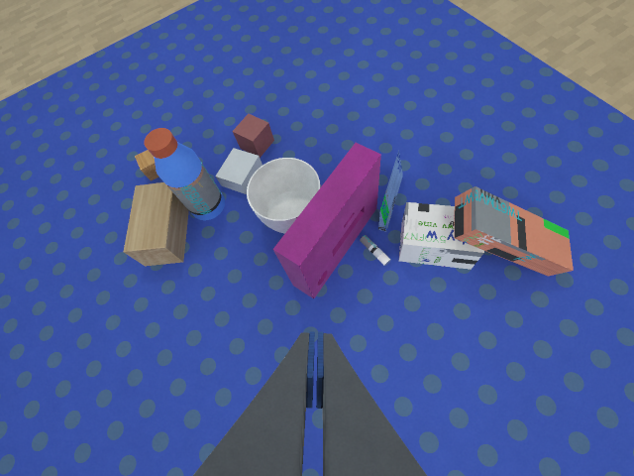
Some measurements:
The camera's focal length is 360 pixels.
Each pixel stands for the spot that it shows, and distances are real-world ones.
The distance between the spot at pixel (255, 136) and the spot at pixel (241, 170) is 5 cm.
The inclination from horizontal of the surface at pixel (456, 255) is 90°.
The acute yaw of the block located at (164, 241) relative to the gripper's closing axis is 85°.
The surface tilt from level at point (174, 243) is 90°.
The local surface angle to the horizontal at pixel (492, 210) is 31°.
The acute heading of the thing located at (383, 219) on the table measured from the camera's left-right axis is 71°.
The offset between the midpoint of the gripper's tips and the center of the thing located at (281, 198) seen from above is 22 cm.
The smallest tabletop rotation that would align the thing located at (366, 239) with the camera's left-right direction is 51°.
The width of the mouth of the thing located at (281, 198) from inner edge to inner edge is 8 cm.
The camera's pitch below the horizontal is 64°.
